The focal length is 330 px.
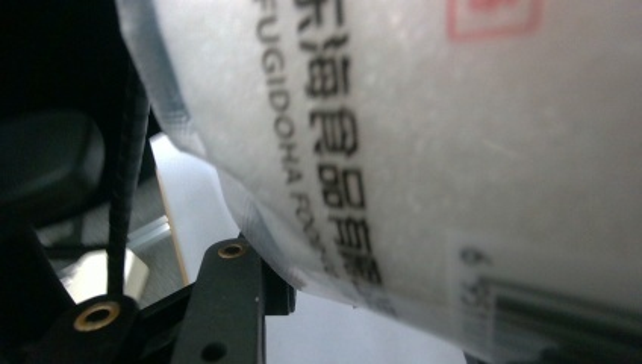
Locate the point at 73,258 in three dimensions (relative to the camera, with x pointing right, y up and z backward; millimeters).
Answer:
(-841, -262, -1111)

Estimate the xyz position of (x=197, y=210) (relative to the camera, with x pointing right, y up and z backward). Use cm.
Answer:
(-9.0, -2.1, -24.0)

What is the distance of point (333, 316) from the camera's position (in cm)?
17.1

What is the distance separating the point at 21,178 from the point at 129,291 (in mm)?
1002

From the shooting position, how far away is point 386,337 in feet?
0.520

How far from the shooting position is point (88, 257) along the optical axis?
3.560ft

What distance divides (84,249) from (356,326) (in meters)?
1.281

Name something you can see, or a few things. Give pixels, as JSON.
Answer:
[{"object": "pouch", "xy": [423, 152]}]

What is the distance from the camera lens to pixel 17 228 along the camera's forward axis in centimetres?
15.5

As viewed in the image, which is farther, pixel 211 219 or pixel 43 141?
pixel 211 219

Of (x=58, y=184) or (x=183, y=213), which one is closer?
(x=58, y=184)

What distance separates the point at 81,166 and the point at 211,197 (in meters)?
0.089

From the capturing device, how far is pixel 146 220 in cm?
123.3

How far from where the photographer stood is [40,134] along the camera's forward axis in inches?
7.25

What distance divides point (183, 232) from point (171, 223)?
0.017 m

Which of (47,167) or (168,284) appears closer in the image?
(47,167)

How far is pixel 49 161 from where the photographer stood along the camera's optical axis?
16.5cm

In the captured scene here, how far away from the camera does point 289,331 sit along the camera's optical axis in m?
0.171
